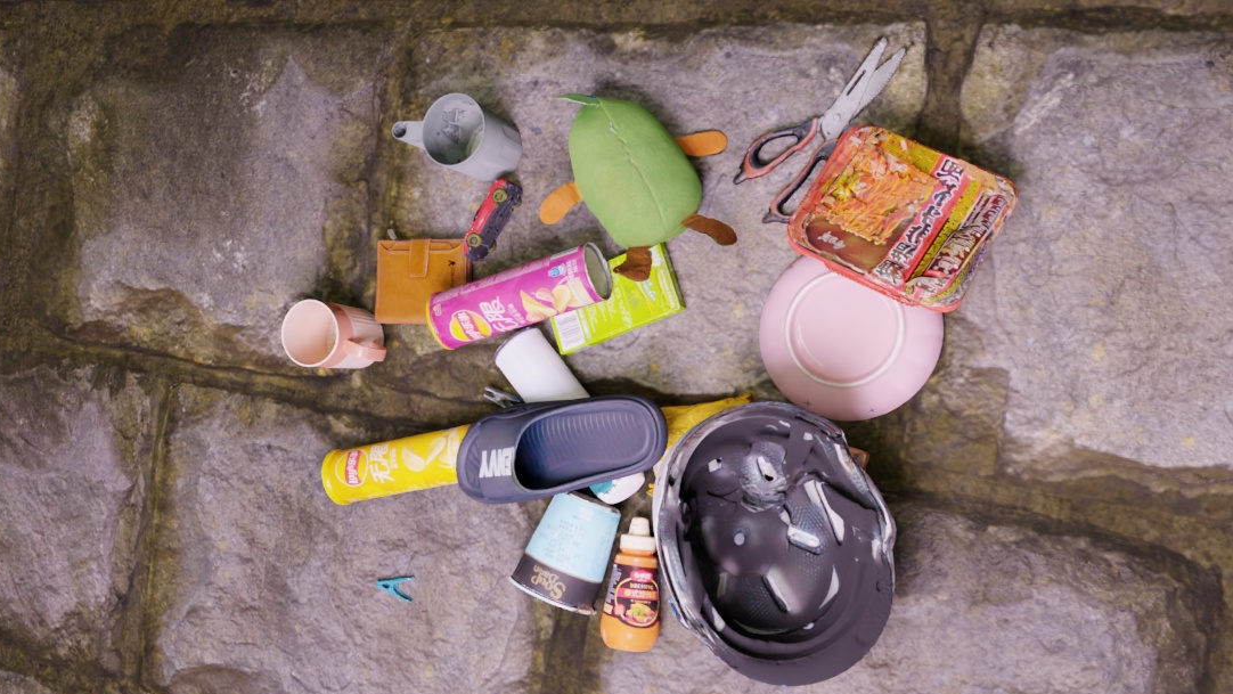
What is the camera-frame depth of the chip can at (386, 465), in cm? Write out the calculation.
Edge pixels: (321, 479), (458, 452)
True size across the view ≈ 17.4 cm
Size in the image = √((458 - 321)² + (479 - 452)²) = 140 px
Focal length ≈ 1050 px
Distance = focal length × true size / size in the image = 1050 × 17.4 / 140 = 130.5 cm
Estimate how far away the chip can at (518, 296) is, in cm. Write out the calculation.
Edge pixels: (429, 328), (609, 268)
True size across the view ≈ 21.9 cm
Size in the image = √((609 - 429)² + (328 - 268)²) = 190 px
Distance = focal length × true size / size in the image = 1050 × 21.9 / 190 = 121.0 cm
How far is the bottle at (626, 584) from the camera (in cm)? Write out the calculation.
Edge pixels: (633, 517), (632, 652)
True size across the view ≈ 15.3 cm
Size in the image = √((633 - 632)² + (652 - 517)²) = 135 px
Distance = focal length × true size / size in the image = 1050 × 15.3 / 135 = 119.0 cm
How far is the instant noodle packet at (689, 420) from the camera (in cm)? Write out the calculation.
Edge pixels: (647, 492), (751, 395)
True size across the view ≈ 15.9 cm
Size in the image = √((751 - 647)² + (492 - 395)²) = 142 px
Distance = focal length × true size / size in the image = 1050 × 15.9 / 142 = 117.6 cm
